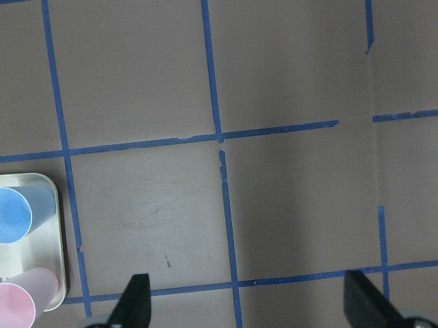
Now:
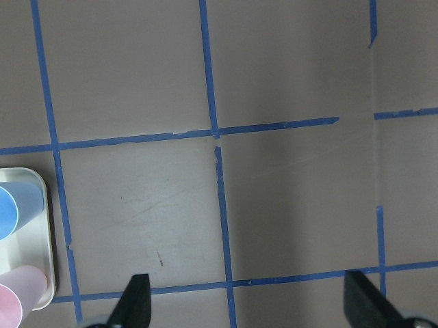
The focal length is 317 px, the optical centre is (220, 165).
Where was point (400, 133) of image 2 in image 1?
[399, 135]
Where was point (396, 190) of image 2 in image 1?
[396, 190]
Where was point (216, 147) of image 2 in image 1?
[220, 151]
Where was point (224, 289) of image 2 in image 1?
[230, 289]
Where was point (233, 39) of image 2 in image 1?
[235, 48]
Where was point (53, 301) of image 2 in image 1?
[64, 302]
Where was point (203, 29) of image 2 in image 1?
[206, 38]
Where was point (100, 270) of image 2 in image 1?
[110, 271]
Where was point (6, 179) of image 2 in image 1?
[19, 184]
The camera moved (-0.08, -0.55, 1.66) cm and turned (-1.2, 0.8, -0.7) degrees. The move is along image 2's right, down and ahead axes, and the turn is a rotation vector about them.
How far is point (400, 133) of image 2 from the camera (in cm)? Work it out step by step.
Match in image 1: (399, 135)
Lens distortion: small
With the camera's turn undone = (399, 135) rotated by (1.2, -0.8, 0.7) degrees = (394, 131)
Disparity in x = 394 - 400 = -6 px, too small to triangulate
Estimated depth ≈ 47.8 cm
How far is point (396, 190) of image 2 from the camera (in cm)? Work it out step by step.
Match in image 1: (396, 190)
Lens distortion: small
With the camera's turn undone = (396, 190) rotated by (1.2, -0.8, 0.7) degrees = (390, 185)
Disparity in x = 390 - 396 = -6 px, too small to triangulate
Estimated depth ≈ 48.7 cm
